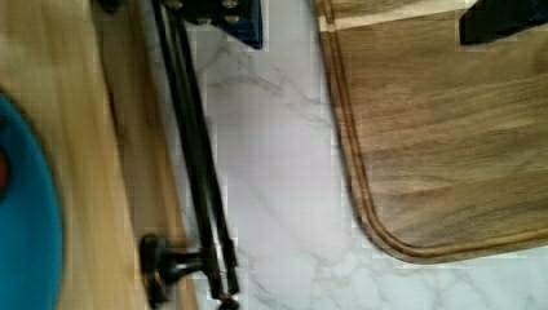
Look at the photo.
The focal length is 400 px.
Not the pixel distance, the real one: how far is the point at (23, 41) from the tray at (453, 129), in centimetres? A rough figure will do. Say it as you would aloud. -> thirty-four centimetres
Tell me the distance between the camera and the worktop at (278, 160). Measure in centimetres. A rough figure will do. Say it as you would aloud. -> thirty-eight centimetres
Next: the handle at (197, 160) or the tray at (453, 129), which is closer to the camera? -> the handle
what is distance between the handle at (197, 160) and the worktop at (278, 160)
Measure in centimetres. A rough figure will do. Say it as you would aloud. -> eleven centimetres
Kindly provide the distance between the point at (493, 168) and the point at (76, 96). Measure in centimetres. A rough figure will do. Say it as you would aloud. -> thirty-four centimetres
How far does the camera sit from the point at (459, 49), in centimetres? A rough figure will do. Say it as you would aloud. -> thirty-seven centimetres
Depth check: is the point at (493, 168) in front of the point at (113, 88) from the camera's point of view? -> no
